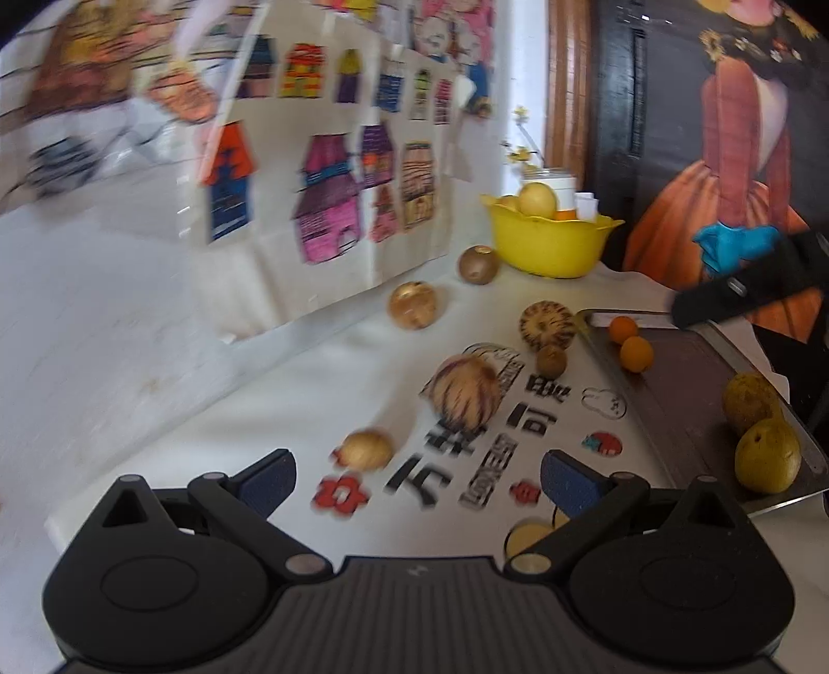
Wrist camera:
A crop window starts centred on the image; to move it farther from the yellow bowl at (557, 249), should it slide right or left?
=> left
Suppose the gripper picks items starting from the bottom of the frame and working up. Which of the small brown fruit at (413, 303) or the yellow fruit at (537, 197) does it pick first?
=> the small brown fruit
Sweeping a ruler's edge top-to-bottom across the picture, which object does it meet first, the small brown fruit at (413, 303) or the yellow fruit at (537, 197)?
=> the yellow fruit
